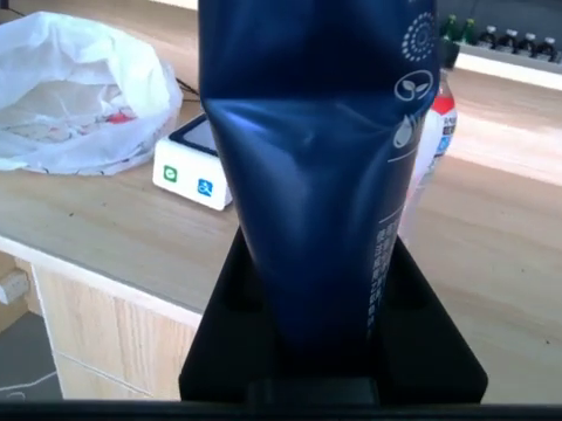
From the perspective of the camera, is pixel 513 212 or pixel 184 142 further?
pixel 513 212

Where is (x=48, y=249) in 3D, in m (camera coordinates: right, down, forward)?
(-0.209, 0.035, 0.344)

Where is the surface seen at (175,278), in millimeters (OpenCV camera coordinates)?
(-95, 62, 345)

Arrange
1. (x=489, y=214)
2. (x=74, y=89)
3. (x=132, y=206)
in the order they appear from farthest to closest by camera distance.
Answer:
(x=74, y=89)
(x=489, y=214)
(x=132, y=206)

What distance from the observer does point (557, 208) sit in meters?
0.546

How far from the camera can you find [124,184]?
44.6 cm

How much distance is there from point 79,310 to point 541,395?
401 mm

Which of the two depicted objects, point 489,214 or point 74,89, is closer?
point 489,214

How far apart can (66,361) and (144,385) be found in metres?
0.108

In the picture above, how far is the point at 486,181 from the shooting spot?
1.955 feet

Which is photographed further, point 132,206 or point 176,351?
point 132,206

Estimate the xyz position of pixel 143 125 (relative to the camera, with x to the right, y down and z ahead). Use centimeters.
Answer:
(-17.8, -11.1, 49.6)

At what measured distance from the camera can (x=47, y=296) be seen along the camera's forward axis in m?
0.360

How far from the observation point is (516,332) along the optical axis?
1.151 ft

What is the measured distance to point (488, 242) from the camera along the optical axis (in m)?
0.458

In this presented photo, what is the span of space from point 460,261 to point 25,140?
0.552 metres

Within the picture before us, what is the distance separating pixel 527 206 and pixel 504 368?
1.026ft

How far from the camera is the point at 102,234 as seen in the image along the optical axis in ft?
1.226

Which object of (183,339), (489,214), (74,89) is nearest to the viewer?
(183,339)

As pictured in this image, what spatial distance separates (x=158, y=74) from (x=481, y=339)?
54.1cm

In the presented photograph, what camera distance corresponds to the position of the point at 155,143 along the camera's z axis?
49.8 cm

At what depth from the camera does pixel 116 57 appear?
584mm

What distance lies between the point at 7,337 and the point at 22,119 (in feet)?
3.517
